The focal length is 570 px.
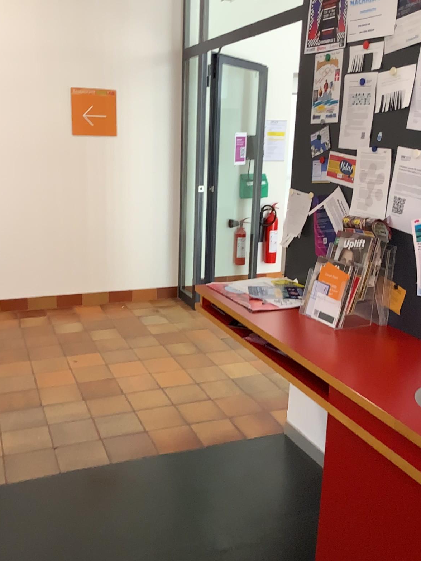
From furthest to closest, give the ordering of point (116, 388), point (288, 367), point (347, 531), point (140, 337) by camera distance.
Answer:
point (140, 337) → point (116, 388) → point (288, 367) → point (347, 531)

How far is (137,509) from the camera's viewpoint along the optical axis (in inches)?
97.9

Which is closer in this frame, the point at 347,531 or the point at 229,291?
the point at 347,531

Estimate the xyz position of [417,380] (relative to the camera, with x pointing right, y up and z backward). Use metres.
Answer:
(0.62, -0.30, -1.71)

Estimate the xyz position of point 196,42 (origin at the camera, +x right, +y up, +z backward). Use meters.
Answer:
(-0.12, 2.06, -4.90)

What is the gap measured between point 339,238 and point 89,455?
1.65m

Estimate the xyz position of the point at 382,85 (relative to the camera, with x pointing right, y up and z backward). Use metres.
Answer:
(0.66, 0.75, -2.19)

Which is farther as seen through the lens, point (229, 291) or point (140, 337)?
point (140, 337)

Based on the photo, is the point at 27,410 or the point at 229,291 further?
the point at 27,410

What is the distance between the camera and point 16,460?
9.19 feet

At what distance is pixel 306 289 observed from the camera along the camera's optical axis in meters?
2.51

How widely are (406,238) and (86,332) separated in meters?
3.13

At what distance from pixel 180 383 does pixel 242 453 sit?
35.8 inches

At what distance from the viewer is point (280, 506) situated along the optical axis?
99.9 inches

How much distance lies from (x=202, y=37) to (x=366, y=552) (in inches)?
167

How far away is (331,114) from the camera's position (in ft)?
8.25

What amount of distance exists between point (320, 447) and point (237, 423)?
0.55 m

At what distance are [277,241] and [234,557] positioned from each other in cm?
155

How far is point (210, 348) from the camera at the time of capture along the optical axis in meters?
4.41

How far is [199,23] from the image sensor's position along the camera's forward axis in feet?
15.8

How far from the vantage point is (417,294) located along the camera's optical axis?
2.07 metres

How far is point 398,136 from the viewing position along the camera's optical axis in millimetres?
2120

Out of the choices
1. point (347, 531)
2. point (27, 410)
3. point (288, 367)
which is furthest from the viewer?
point (27, 410)
